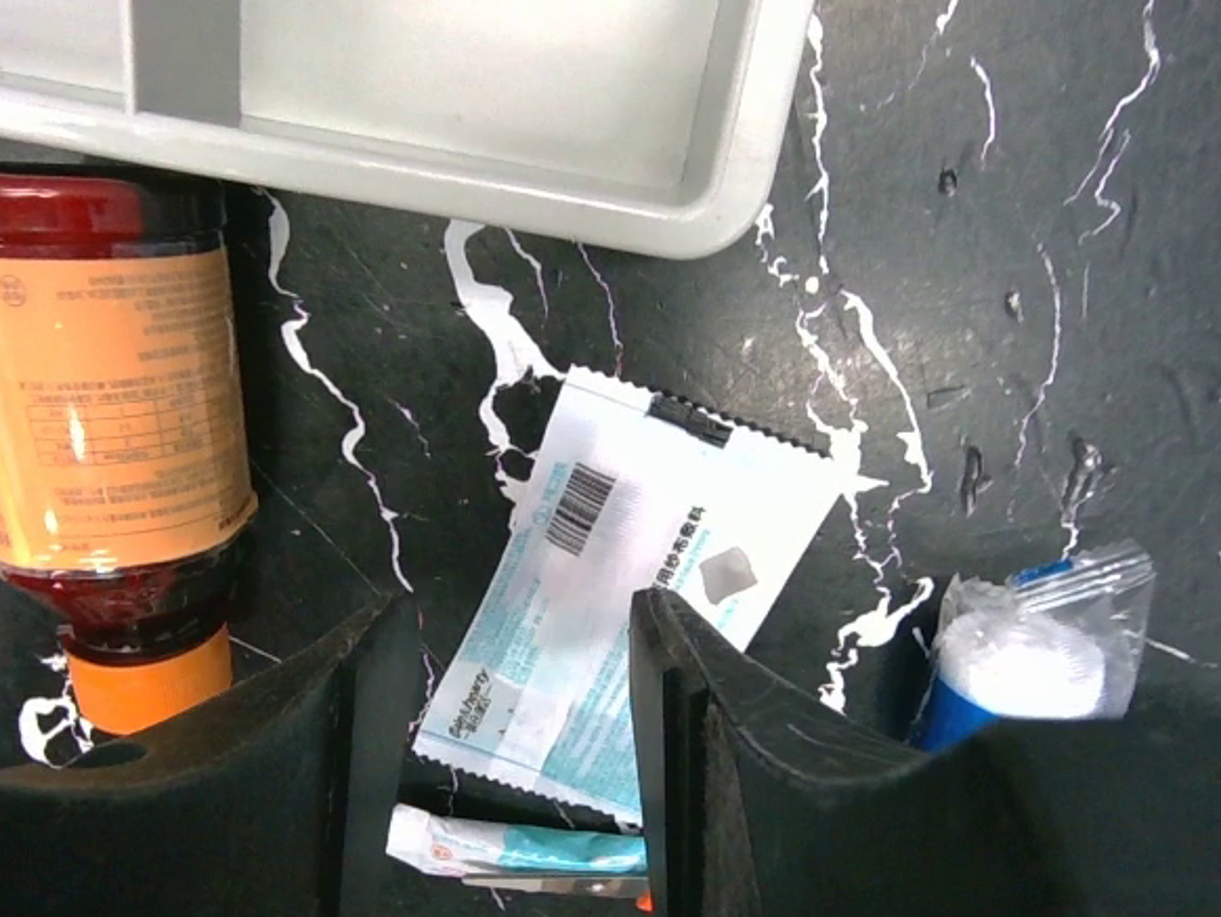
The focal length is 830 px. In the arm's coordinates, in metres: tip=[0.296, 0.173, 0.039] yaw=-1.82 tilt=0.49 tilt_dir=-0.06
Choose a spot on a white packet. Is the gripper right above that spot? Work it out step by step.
White packet: pixel (638, 502)
Spot straight below the gripper: (537, 546)
Gap right in the image: about 0.021 m
Gap up in the image: about 0.011 m
Image right, in the arm's axes = (cos(yaw), sin(yaw)) = (cos(-1.82), sin(-1.82)) = (-0.247, -0.969)
Image up, in the arm's axes = (-sin(yaw), cos(yaw)) = (0.969, -0.247)
Move = gap right * image right + gap up * image up = 0.021 * (-0.247, -0.969) + 0.011 * (0.969, -0.247) = (0.005, -0.023) m
Target = tip + move = (0.296, 0.173) + (0.005, -0.023) = (0.301, 0.150) m
Distance to move = sqrt(0.005^2 + (-0.023)^2) = 0.024 m
Lined up (within 0.02 m)? 0.024 >= 0.02, so no
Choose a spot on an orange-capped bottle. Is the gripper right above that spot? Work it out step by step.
Orange-capped bottle: pixel (74, 284)
Spot straight below the gripper: (537, 546)
Gap right in the image: about -0.060 m
Gap up in the image: about 0.058 m
Image right, in the arm's axes = (cos(yaw), sin(yaw)) = (cos(-1.82), sin(-1.82)) = (-0.247, -0.969)
Image up, in the arm's axes = (-sin(yaw), cos(yaw)) = (0.969, -0.247)
Move = gap right * image right + gap up * image up = -0.060 * (-0.247, -0.969) + 0.058 * (0.969, -0.247) = (0.071, 0.044) m
Target = tip + move = (0.296, 0.173) + (0.071, 0.044) = (0.367, 0.217) m
Distance to move = sqrt(0.071^2 + 0.044^2) = 0.084 m
Lined up (within 0.02 m)? 0.084 >= 0.02, so no
